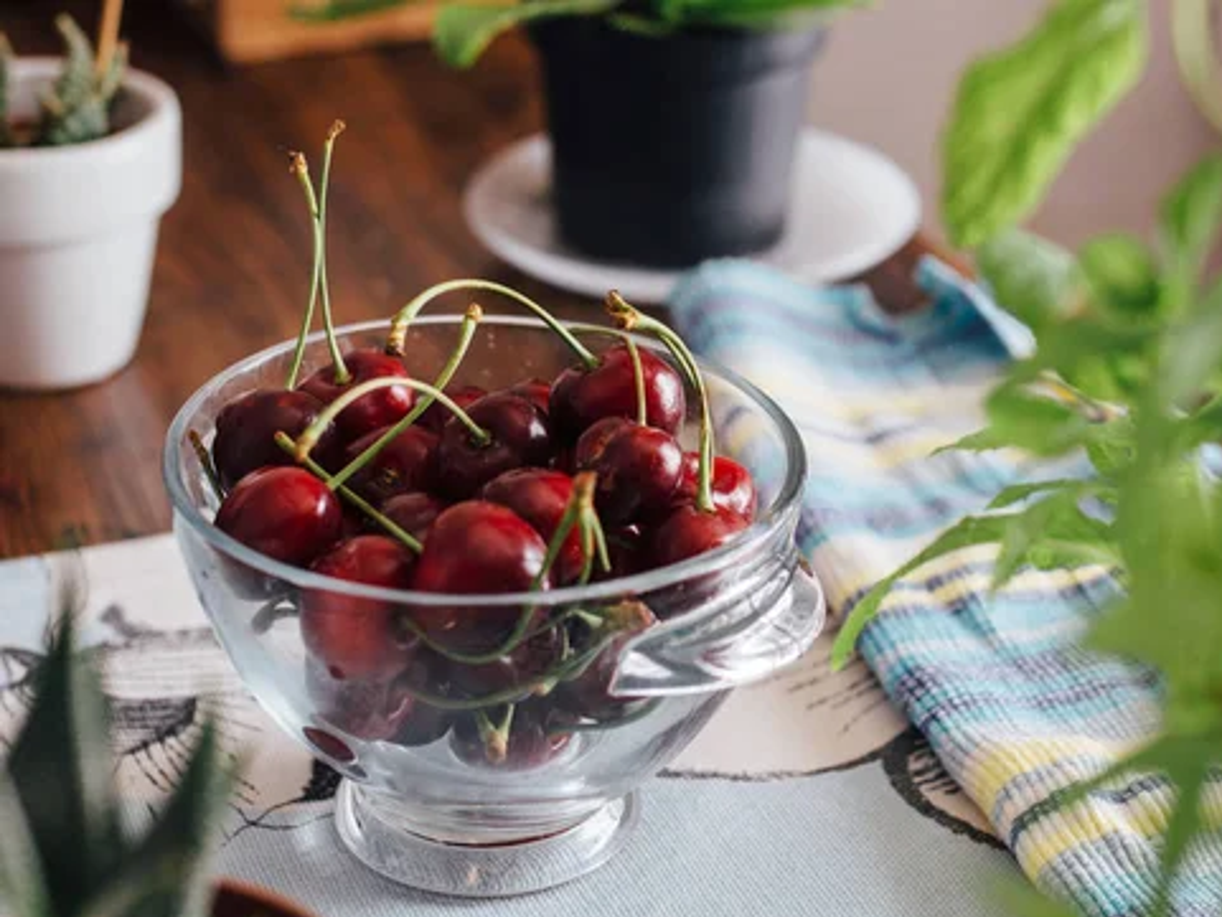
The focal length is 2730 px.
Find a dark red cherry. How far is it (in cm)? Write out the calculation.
Position in the image: (476, 570)
Edges: (450, 649), (496, 506)
Size in pixels = sqrt((496 - 450)^2 + (649 - 506)^2) = 150 px
Actual size ≈ 2.8 cm
Depth = focal length * actual size / size in pixels = 2730 * 2.8 / 150 = 51.0 cm
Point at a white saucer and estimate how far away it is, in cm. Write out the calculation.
Position in the image: (811, 242)
Edges: (471, 227), (918, 212)
Size in pixels = sqrt((918 - 471)^2 + (227 - 212)^2) = 447 px
Actual size ≈ 14.5 cm
Depth = focal length * actual size / size in pixels = 2730 * 14.5 / 447 = 88.6 cm
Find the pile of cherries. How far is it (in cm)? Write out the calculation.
Position in the image: (473, 529)
Edges: (229, 570), (748, 478)
Size in pixels = sqrt((748 - 229)^2 + (570 - 478)^2) = 527 px
Actual size ≈ 10.3 cm
Depth = focal length * actual size / size in pixels = 2730 * 10.3 / 527 = 53.4 cm
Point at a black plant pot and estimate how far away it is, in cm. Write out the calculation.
Position in the image: (671, 138)
Edges: (552, 140), (799, 135)
Size in pixels = sqrt((799 - 552)^2 + (140 - 135)^2) = 247 px
Actual size ≈ 7.4 cm
Depth = focal length * actual size / size in pixels = 2730 * 7.4 / 247 = 81.8 cm
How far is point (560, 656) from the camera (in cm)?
51.8
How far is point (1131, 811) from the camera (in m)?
0.578
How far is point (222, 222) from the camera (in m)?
0.890
